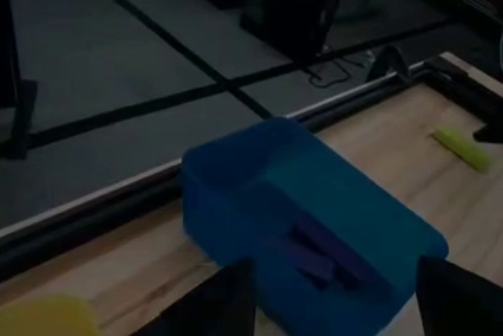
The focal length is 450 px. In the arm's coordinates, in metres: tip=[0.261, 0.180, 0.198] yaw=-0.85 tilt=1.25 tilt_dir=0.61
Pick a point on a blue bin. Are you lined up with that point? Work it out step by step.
Blue bin: at (263, 193)
Where the gripper would land if lowered vertically: below the image
Gap right in the image ≈ 0.016 m
Gap up in the image ≈ 0.251 m
Image right, in the arm's axes = (cos(yaw), sin(yaw)) = (cos(-0.85), sin(-0.85)) = (0.660, -0.751)
Image up, in the arm's axes = (-sin(yaw), cos(yaw)) = (0.751, 0.660)
Move = gap right * image right + gap up * image up = 0.016 * (0.660, -0.751) + 0.251 * (0.751, 0.660) = (0.199, 0.154) m
Target = tip + move = (0.261, 0.180) + (0.199, 0.154) = (0.460, 0.334) m
Distance to move = sqrt(0.199^2 + 0.154^2) = 0.252 m
Lined up (within 0.02 m)? 0.252 >= 0.02, so no
